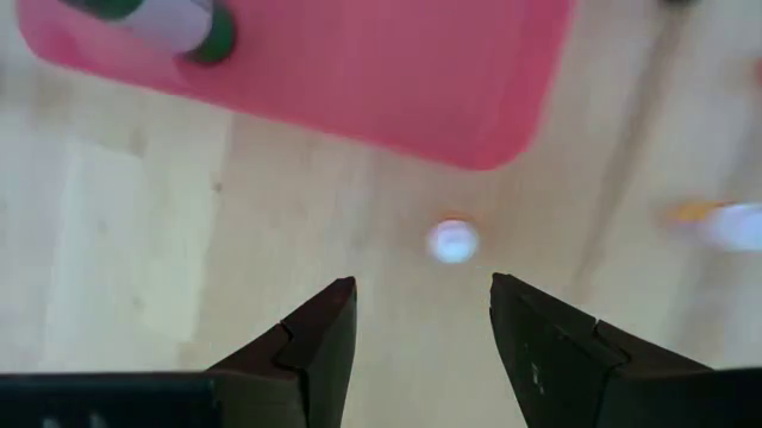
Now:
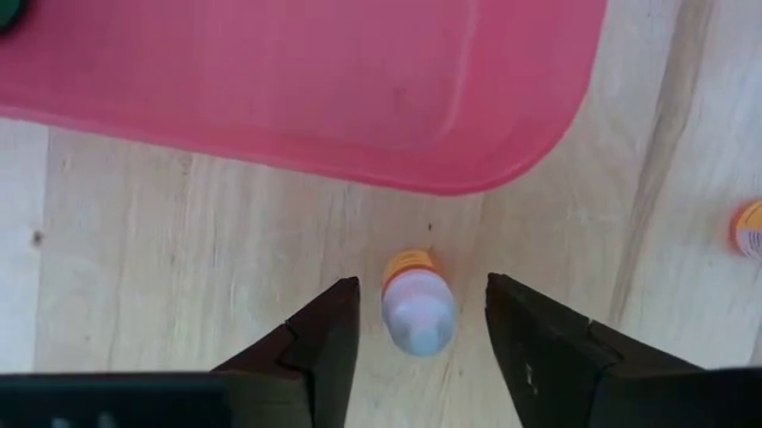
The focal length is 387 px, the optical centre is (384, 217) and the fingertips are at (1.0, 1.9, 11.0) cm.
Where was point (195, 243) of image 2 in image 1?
[316, 196]
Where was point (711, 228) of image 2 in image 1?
[659, 217]
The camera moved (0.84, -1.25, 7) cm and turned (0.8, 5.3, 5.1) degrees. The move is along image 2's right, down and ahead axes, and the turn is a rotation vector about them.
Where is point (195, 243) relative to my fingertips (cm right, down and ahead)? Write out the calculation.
Same point in image 1: (316, 196)
Lens distortion: small
Corrected for the turn = (316, 196) rotated by (-0.8, -5.3, -5.1) degrees = (277, 209)
Disparity in x = 277 - 195 = 82 px
Pixels from centre = 277 - 384 = -107 px
Depth = (focal length · move right - pixels from centre · move ahead) / disparity = (387 · 0.84 - (-107) · 7) / 82 = (325.08 - (-749)) / 82 = 1074.08 / 82 = 13.1 cm
Right of the camera = (x - centre x) · depth / focal length = (195 - 384) · 13.1 / 387 = -6.4 cm
Down from the camera = (y - centre y) · depth / focal length = (243 - 217) · 13.1 / 387 = 0.9 cm
From the fingertips = (right, down, depth) - fingertips = (-6.4, 0.9, 13.1) - (1.0, 1.9, 11.0) = (-7.4, -1.0, 2.1) cm
Between the fingers? no
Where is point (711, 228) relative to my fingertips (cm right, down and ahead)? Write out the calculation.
Same point in image 1: (659, 217)
Lens distortion: small
Corrected for the turn = (659, 217) rotated by (-0.8, -5.3, -5.1) degrees = (608, 201)
Disparity in x = 608 - 711 = -103 px
Pixels from centre = 608 - 384 = 224 px
Depth = (focal length · move right - pixels from centre · move ahead) / disparity = (387 · 0.84 - 224 · 7) / (-103) = (325.08 - 1568) / (-103) = -1242.92 / (-103) = 12.1 cm
Right of the camera ≈ 10.4 cm
Down from the camera ≈ 0.4 cm
From the fingertips = (right, down, depth) - fingertips = (10.4, 0.4, 12.1) - (1.0, 1.9, 11.0) = (9.4, -1.5, 1.1) cm
Between the fingers? no
